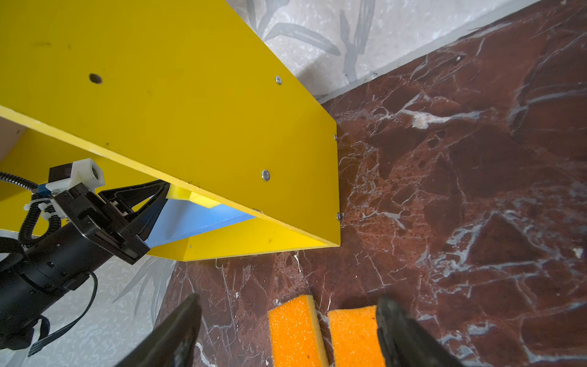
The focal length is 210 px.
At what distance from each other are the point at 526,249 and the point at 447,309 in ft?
0.244

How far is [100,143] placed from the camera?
0.115m

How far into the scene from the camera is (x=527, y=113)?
18.9 cm

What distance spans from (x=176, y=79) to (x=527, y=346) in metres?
0.311

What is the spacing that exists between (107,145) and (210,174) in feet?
0.204

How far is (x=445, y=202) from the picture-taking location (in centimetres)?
20.8

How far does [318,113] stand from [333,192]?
4.64 inches

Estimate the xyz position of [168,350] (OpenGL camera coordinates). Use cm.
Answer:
(-3.9, -5.1, -6.8)

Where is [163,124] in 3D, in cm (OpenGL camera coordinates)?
(-8.4, 3.9, -14.2)

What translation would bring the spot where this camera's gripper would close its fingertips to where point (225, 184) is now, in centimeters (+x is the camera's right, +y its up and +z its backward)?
(-4.7, 5.1, -7.2)

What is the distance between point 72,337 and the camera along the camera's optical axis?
535 mm

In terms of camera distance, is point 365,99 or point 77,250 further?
point 365,99

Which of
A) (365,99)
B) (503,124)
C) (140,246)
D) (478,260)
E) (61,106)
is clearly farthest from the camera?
(365,99)

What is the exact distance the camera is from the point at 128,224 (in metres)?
0.239

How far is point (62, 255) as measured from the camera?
21.1cm

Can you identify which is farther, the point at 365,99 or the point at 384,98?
the point at 365,99

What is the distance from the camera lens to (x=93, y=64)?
0.121m

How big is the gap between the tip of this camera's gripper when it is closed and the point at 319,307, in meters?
0.198

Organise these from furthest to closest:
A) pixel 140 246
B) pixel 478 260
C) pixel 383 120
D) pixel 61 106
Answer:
1. pixel 383 120
2. pixel 140 246
3. pixel 478 260
4. pixel 61 106

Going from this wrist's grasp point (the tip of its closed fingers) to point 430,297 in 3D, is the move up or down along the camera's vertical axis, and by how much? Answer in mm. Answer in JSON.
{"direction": "down", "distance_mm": 47}

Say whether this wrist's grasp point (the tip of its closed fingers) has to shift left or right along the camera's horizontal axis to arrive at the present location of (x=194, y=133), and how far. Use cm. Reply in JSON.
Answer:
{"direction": "left", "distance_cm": 6.8}

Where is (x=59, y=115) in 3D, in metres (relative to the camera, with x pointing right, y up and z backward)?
(-0.116, 0.033, -0.105)

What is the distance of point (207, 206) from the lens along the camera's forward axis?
24.3 centimetres

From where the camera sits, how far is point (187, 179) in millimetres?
146

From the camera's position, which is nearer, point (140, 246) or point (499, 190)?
point (499, 190)

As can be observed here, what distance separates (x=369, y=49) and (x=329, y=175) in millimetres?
215

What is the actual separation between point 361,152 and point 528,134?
0.523 ft
